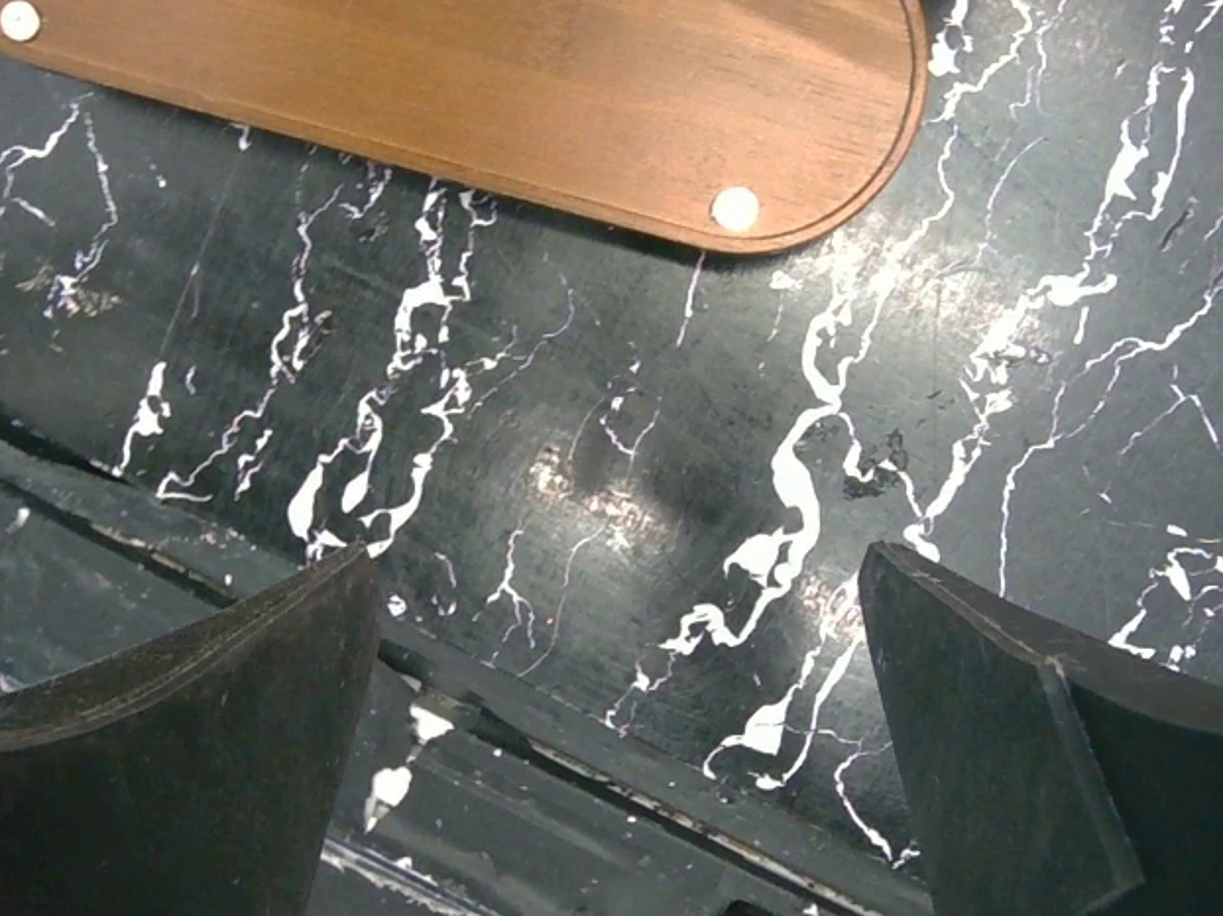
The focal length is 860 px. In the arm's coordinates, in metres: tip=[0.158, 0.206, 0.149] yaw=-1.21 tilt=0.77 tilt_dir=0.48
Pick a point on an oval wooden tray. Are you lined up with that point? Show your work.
Oval wooden tray: pixel (610, 95)
Going straight down, the gripper lands at: (649, 459)
Error right in the picture: about -0.009 m
Error up in the picture: about 0.109 m
Picture right, in the arm's axes = (cos(yaw), sin(yaw)) = (cos(-1.21), sin(-1.21)) = (0.353, -0.936)
Picture up, in the arm's axes = (-sin(yaw), cos(yaw)) = (0.936, 0.353)
Move = error right * picture right + error up * picture up = -0.009 * (0.353, -0.936) + 0.109 * (0.936, 0.353) = (0.099, 0.047) m
New position = tip + move = (0.158, 0.206) + (0.099, 0.047) = (0.257, 0.253) m
Distance to move = sqrt(0.099^2 + 0.047^2) = 0.110 m
Lined up (within 0.02 m)? 0.110 >= 0.02, so no
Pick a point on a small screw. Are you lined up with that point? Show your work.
Small screw: pixel (20, 16)
Going straight down, the gripper lands at: (649, 459)
Error right in the picture: about -0.188 m
Error up in the picture: about 0.137 m
Picture right, in the arm's axes = (cos(yaw), sin(yaw)) = (cos(-1.21), sin(-1.21)) = (0.353, -0.936)
Picture up, in the arm's axes = (-sin(yaw), cos(yaw)) = (0.936, 0.353)
Move = error right * picture right + error up * picture up = -0.188 * (0.353, -0.936) + 0.137 * (0.936, 0.353) = (0.062, 0.224) m
New position = tip + move = (0.158, 0.206) + (0.062, 0.224) = (0.220, 0.430) m
Distance to move = sqrt(0.062^2 + 0.224^2) = 0.232 m
Lined up (within 0.02 m)? 0.232 >= 0.02, so no
